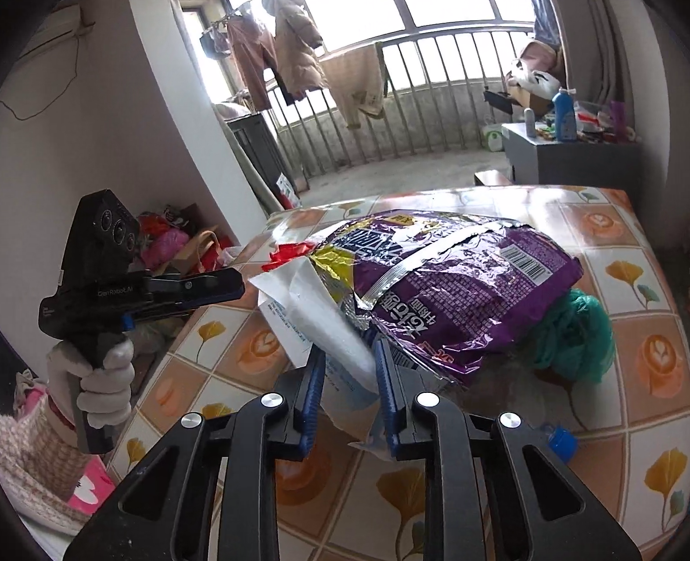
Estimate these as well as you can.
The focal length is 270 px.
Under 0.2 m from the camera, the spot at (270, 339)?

No

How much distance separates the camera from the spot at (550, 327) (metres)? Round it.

0.15

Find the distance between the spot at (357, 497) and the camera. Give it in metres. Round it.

0.14

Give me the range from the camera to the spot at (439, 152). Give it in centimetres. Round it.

196

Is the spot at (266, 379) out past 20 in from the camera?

No

